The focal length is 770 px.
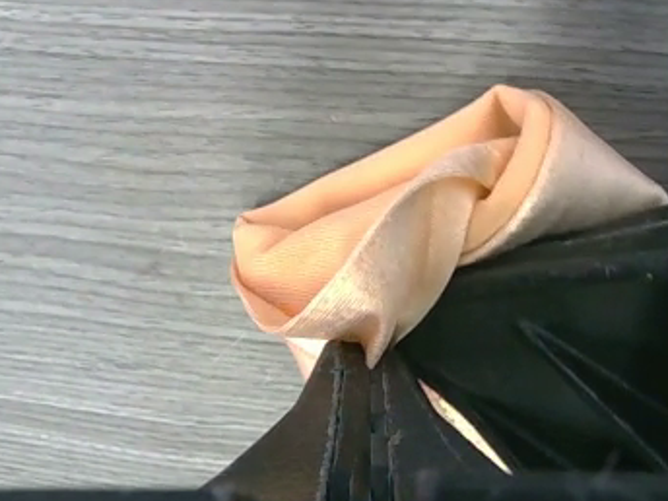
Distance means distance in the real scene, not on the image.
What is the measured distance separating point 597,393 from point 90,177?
0.384ft

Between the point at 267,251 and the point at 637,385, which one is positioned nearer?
the point at 637,385

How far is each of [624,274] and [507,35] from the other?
0.062 m

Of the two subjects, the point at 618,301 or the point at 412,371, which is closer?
the point at 618,301

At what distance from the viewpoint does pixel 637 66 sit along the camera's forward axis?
5.54 inches

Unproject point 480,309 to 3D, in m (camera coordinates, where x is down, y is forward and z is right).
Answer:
(0.010, 0.128, 0.025)

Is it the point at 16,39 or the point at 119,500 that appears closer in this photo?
the point at 119,500

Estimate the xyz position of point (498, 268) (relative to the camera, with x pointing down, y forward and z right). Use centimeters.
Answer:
(0.3, 12.6, 2.7)

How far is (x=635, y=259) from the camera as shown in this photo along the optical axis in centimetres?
10.0

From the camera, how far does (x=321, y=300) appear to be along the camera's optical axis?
5.33 inches

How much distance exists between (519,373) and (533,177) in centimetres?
3.4

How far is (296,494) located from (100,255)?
0.374 ft

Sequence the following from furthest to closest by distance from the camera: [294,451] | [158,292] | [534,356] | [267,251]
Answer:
[158,292] > [267,251] > [534,356] > [294,451]

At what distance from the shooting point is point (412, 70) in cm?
15.0

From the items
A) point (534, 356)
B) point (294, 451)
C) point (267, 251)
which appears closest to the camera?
point (294, 451)

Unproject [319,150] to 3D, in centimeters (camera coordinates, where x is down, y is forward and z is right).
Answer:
(-2.1, 16.0, -0.3)

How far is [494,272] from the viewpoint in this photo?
0.411 feet

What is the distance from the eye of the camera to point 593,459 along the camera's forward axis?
0.395 ft

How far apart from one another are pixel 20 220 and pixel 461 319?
0.354ft

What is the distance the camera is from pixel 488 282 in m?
0.126

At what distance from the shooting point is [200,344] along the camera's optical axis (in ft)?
0.594

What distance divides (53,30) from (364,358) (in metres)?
0.096

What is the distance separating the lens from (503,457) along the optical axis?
13.2 cm
